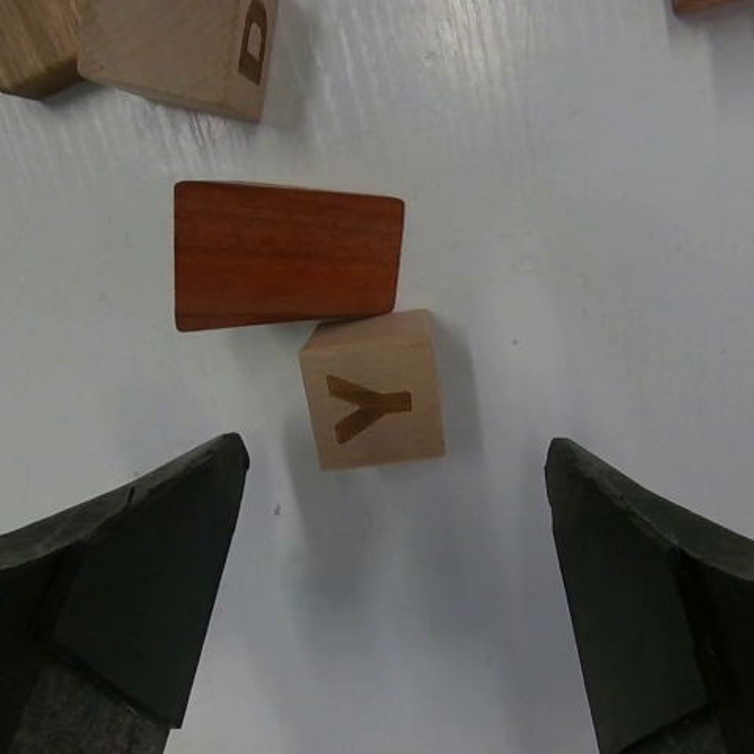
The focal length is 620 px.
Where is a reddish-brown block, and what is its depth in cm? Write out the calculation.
Location: (267, 255)
Edge pixels: (289, 187), (289, 321)
Span in pixels = 321 − 187 = 134 px
Real span ≈ 2.9 cm
Depth = focal length × real span ÷ span in pixels = 620 × 2.9 ÷ 134 = 13.4 cm
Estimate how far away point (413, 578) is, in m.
0.188
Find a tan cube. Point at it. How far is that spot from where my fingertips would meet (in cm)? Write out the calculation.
Where the fingertips would meet: at (392, 450), depth ≈ 14.9 cm
Tan cube: at (368, 369), depth ≈ 13.9 cm
Ahead = object depth − fingertip depth = 13.9 − 14.9 = -1.0 cm
Right of the fingertips ≈ -0.5 cm
Down from the fingertips ≈ -1.9 cm
Distance = √(ahead² + right² + down²) = √((-1.0)² + (-0.5)² + (-1.9)²) = 2.2 cm
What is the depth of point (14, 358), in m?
0.168
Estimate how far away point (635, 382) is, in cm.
16.9
